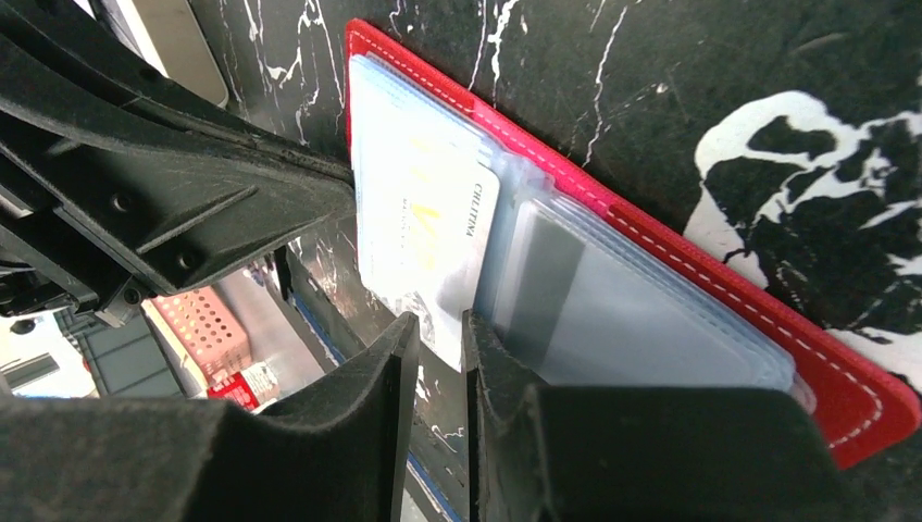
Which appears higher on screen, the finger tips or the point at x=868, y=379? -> the finger tips
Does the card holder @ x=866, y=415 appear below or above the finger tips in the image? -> below
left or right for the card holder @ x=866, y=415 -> right
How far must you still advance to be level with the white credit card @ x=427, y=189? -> approx. 1.8 cm
